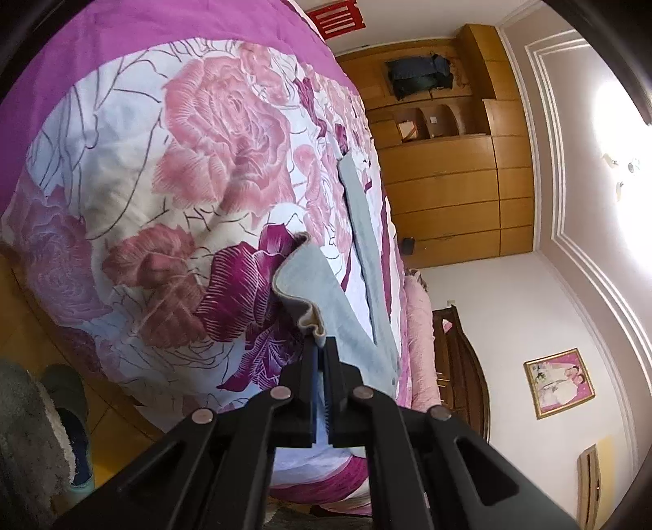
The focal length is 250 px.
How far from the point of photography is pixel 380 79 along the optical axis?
2.359 metres

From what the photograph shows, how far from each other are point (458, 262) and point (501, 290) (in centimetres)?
81.5

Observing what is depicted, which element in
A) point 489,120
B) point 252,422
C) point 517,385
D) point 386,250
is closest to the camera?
point 252,422

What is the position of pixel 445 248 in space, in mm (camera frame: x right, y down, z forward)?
(1696, -383, 2944)

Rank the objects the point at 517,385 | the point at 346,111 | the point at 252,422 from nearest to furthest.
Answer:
the point at 252,422, the point at 346,111, the point at 517,385

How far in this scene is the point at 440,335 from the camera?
2057 mm

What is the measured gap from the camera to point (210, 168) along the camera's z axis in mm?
116

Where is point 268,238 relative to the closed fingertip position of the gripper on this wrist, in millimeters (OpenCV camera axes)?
(-30, -61, 30)

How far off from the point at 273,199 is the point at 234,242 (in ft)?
0.181

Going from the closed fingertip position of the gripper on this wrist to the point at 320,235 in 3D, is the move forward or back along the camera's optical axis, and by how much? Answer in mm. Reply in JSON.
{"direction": "forward", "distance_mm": 113}

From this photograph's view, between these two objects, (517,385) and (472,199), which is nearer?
(517,385)

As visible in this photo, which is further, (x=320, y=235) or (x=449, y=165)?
(x=449, y=165)

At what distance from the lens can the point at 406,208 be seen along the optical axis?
9.237ft

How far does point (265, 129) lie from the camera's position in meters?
0.164

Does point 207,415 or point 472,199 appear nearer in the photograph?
point 207,415

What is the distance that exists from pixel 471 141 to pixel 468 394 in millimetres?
2598

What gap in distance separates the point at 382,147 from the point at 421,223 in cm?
103.6

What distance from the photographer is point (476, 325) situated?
2.077m

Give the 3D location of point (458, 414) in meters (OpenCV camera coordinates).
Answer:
(1.052, 0.995, 1.416)

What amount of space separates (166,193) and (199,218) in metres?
0.023

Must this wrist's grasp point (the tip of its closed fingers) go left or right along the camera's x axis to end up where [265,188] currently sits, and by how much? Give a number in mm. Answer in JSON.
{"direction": "left", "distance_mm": 34}

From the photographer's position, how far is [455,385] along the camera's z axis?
1627mm

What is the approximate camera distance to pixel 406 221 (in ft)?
9.529

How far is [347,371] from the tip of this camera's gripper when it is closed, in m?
0.039

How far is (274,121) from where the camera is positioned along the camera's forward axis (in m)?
0.177

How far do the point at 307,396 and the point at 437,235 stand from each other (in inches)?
128.31

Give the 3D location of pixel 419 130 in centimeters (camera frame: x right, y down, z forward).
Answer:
(125.5, -177.9, 244.1)
